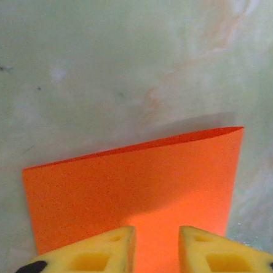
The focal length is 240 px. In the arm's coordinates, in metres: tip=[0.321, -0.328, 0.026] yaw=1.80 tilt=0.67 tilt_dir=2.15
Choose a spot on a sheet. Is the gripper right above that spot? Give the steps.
Sheet: pixel (142, 184)
Spot straight below the gripper: (143, 211)
Offset right in the image ≈ 0.000 m
Offset up in the image ≈ 0.013 m
Image right, in the arm's axes = (cos(yaw), sin(yaw)) = (cos(1.80), sin(1.80)) = (-0.227, 0.974)
Image up, in the arm's axes = (-sin(yaw), cos(yaw)) = (-0.974, -0.227)
Move = offset right × image right + offset up × image up = 0.000 × (-0.227, 0.974) + 0.013 × (-0.974, -0.227) = (-0.013, -0.003) m
New position = tip + move = (0.321, -0.328) + (-0.013, -0.003) = (0.308, -0.331) m
Length of the move = √((-0.013)² + (-0.003)²) = 0.013 m
Lined up (within 0.02 m)? 0.013 < 0.02, so yes
